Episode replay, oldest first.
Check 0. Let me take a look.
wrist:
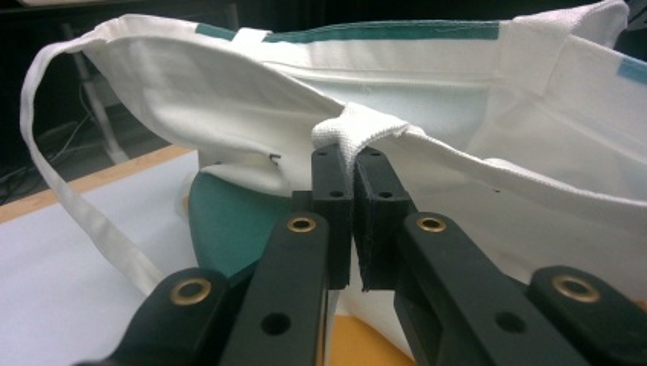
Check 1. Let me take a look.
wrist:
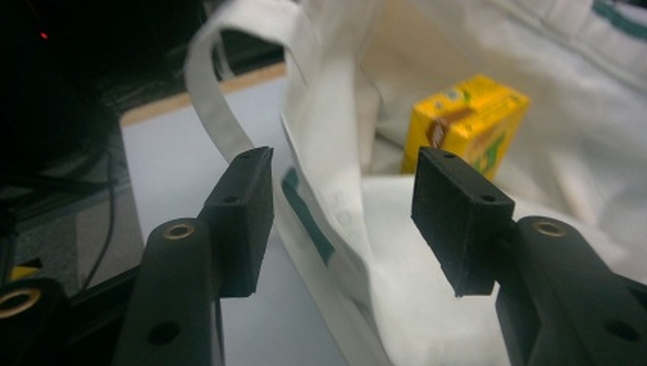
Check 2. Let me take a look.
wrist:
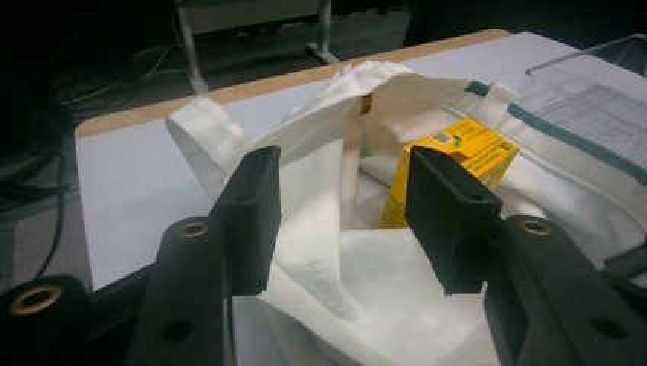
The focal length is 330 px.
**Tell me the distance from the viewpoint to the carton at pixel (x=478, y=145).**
195 millimeters

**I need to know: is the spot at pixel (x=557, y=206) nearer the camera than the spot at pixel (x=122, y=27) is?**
yes

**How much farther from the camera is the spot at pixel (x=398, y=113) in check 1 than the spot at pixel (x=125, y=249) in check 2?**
49 millimeters

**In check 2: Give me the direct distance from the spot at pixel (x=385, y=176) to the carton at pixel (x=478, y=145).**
114 millimeters

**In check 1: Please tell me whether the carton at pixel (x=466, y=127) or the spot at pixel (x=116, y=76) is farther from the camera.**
the spot at pixel (x=116, y=76)

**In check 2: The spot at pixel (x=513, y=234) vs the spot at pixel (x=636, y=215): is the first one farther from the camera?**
no

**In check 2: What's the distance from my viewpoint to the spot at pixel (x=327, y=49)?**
1999 millimeters

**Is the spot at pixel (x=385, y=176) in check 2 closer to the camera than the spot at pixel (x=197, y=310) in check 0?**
no

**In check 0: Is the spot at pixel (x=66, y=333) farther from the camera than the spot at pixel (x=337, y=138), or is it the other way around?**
the spot at pixel (x=66, y=333)

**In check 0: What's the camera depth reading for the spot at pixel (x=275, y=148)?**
187 millimeters

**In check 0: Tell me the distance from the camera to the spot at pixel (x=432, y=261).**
65 millimeters

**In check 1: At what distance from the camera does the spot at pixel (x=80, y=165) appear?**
1315 millimeters

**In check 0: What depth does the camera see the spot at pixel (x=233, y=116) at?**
190 millimeters

